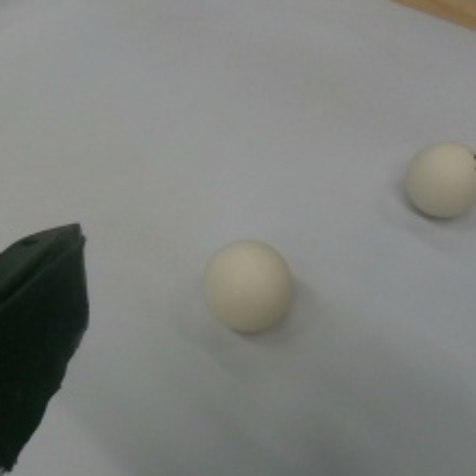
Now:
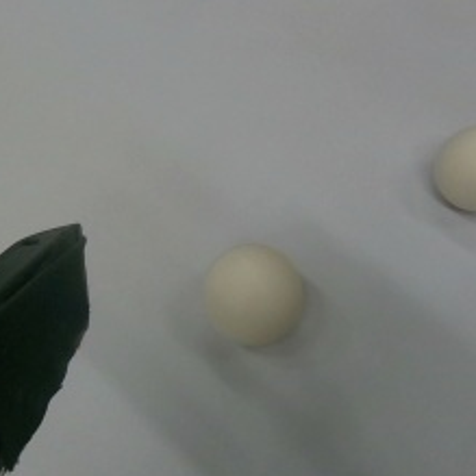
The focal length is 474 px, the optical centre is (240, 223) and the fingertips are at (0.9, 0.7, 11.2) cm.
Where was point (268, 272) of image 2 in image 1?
[264, 263]
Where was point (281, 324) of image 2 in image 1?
[274, 313]
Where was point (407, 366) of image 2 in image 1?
[394, 353]
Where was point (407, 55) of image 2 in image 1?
[376, 91]
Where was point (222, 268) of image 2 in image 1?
[222, 259]
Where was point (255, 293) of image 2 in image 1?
[252, 281]
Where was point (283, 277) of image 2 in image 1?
[277, 268]
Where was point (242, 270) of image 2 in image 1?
[240, 260]
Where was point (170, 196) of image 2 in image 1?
[168, 208]
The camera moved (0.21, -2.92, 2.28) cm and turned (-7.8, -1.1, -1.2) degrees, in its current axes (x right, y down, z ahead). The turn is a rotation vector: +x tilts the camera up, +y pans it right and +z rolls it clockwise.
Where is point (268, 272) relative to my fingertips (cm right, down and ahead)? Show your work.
In image 1: (264, 263)
Lens distortion: small
Corrected for the turn = (264, 263) rotated by (7.8, 1.1, 1.2) degrees = (273, 199)
Parallax in y = 199 − 272 = -73 px
Pixels from centre = 199 − 223 = -24 px
Depth = (focal length × move down − pixels from centre × move ahead) / parallax = (474 × (-2.92) − (-24) × 2.28) / (-73) = (-1384.08 − (-54.72)) / (-73) = -1329.36 / (-73) = 18.2 cm
Right of the camera = (x − centre x) × depth / focal length = (268 − 240) × 18.2 / 474 = 1.1 cm
Down from the camera = (y − centre y) × depth / focal length = (272 − 223) × 18.2 / 474 = 1.9 cm
From the fingertips = (right, down, depth) − fingertips = (1.1, 1.9, 18.2) − (0.9, 0.7, 11.2) = (0.2, 1.2, 7.0) cm
If I closed now, would that point be between the fingertips? no
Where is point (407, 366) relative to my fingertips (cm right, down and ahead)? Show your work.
In image 1: (394, 353)
Lens distortion: small
Corrected for the turn = (394, 353) rotated by (7.8, 1.1, 1.2) degrees = (398, 289)
Parallax in y = 289 − 366 = -77 px
Pixels from centre = 289 − 223 = 66 px
Depth = (focal length × move down − pixels from centre × move ahead) / parallax = (474 × (-2.92) − 66 × 2.28) / (-77) = (-1384.08 − 150.48) / (-77) = -1534.56 / (-77) = 19.9 cm
Right of the camera = (x − centre x) × depth / focal length = (407 − 240) × 19.9 / 474 = 7.0 cm
Down from the camera = (y − centre y) × depth / focal length = (366 − 223) × 19.9 / 474 = 6.0 cm
From the fingertips = (right, down, depth) − fingertips = (7.0, 6.0, 19.9) − (0.9, 0.7, 11.2) = (6.1, 5.3, 8.7) cm
If I closed now, would that point be between the fingertips? no
